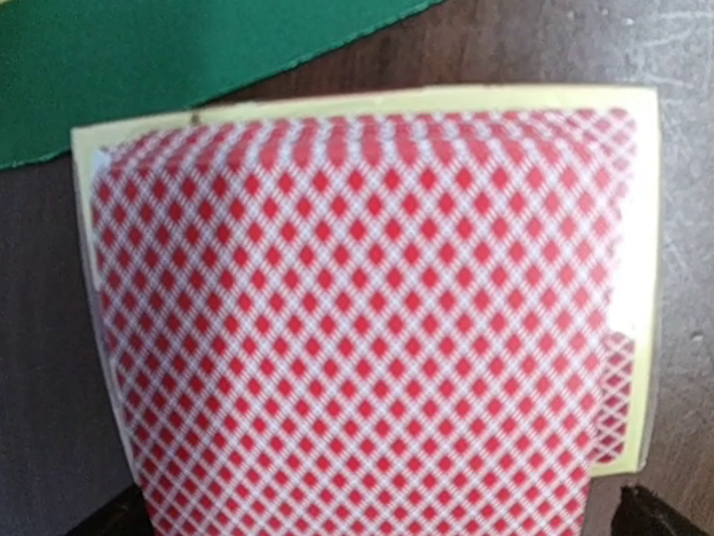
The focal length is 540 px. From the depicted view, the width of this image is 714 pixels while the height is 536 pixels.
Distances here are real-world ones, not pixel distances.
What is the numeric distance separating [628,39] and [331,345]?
7.5 cm

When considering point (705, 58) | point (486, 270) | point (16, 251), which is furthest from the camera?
point (16, 251)

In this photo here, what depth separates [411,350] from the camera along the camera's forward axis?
0.063m

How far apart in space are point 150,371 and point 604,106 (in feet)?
0.234

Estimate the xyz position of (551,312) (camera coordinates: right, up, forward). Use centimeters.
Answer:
(2.3, -0.5, 6.1)

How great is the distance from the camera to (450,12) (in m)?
0.085

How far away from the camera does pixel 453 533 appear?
6.8 centimetres

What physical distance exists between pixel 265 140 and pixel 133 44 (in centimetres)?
4.8

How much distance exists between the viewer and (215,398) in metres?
0.066

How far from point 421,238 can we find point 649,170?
0.038m

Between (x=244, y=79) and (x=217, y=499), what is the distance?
0.224ft

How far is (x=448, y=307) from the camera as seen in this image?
61 millimetres

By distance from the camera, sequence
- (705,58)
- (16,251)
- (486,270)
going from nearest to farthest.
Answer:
(486,270) < (705,58) < (16,251)

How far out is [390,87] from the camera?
89 millimetres

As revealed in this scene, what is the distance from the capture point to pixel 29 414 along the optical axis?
0.114 m

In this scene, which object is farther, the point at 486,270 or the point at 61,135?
the point at 61,135

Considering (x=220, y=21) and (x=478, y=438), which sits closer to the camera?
(x=478, y=438)

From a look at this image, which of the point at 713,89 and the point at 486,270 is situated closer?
the point at 486,270

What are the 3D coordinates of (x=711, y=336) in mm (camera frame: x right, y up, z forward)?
(73, -15, 94)

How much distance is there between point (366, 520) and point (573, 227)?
0.047 m

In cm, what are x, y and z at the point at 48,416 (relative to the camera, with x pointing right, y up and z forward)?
(-7.5, -3.6, 11.3)

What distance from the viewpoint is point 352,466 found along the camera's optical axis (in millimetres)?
66

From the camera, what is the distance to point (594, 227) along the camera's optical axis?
0.059m
